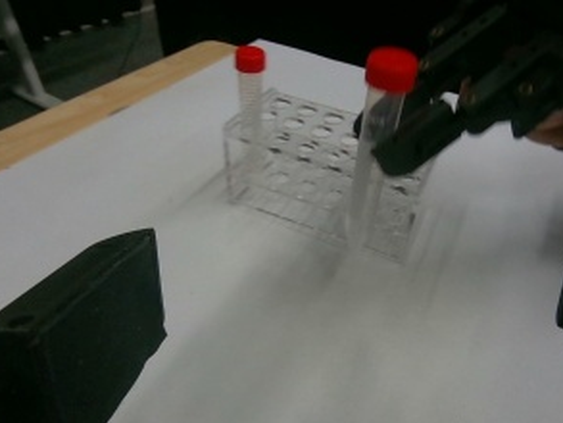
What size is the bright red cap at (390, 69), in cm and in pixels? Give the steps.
Actual size: about 2.0 cm
Edge pixels: (366, 69), (416, 69)
Apparent size = 416 - 366 = 50 px
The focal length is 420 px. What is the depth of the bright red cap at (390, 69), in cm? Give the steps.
Distance from the camera = focal length * actual size / apparent size = 420 * 2.0 / 50 = 16.8 cm
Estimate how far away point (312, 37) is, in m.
1.187
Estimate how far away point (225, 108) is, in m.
0.473
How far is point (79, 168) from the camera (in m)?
0.374
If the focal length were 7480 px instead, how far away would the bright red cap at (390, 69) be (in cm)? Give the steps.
Distance from the camera = focal length * actual size / apparent size = 7480 * 2.0 / 50 = 299.2 cm
